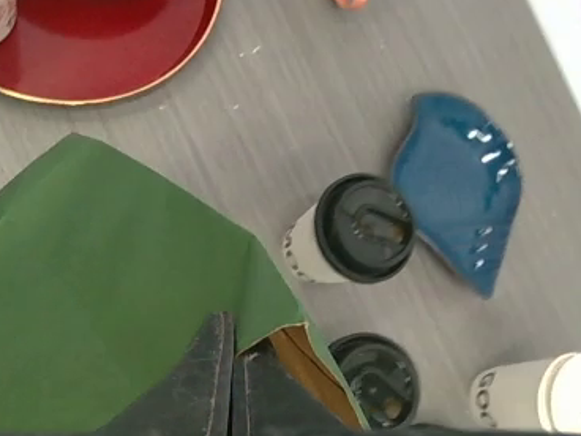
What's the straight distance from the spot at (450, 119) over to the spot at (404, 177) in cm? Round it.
Approx. 9 centimeters
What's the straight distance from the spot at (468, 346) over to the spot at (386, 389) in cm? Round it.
Approx. 21 centimeters
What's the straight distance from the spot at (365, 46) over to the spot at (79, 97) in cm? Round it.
Approx. 31 centimeters
